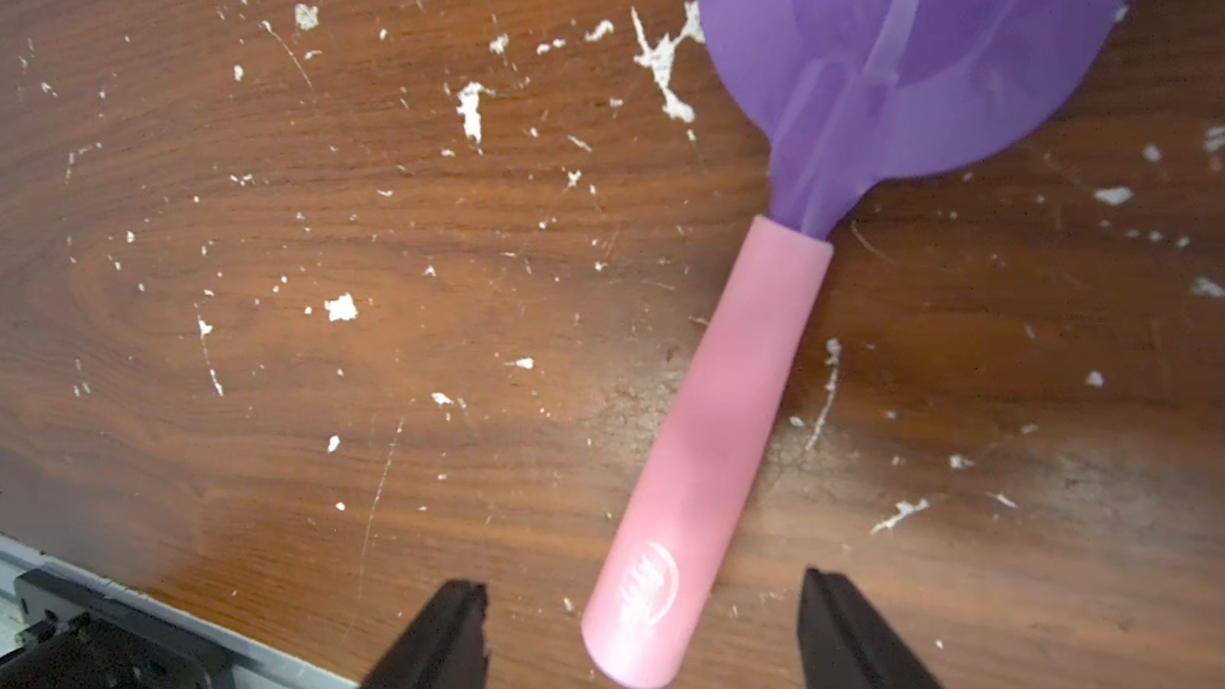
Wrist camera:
Operator: gripper aperture needed for the pink handle at pixel <680, 521>?
Robot: Around 0.022m.
Operator: Length of the pink handle at pixel <680, 521>?
Robot: Around 0.103m.
Operator: Range to the pink handle at pixel <680, 521>?
Robot: Around 0.128m.
